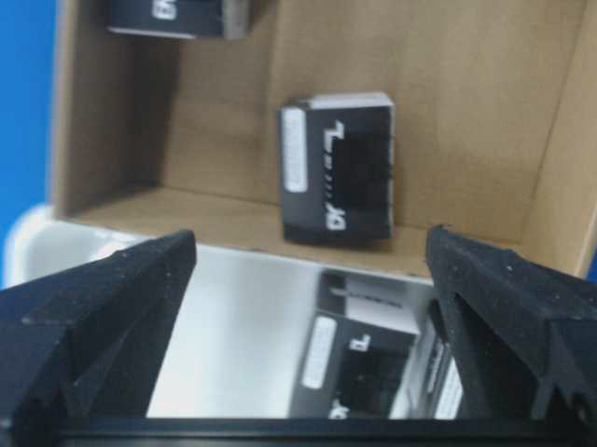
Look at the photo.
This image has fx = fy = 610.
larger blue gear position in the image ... Not in the image.
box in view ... Y.
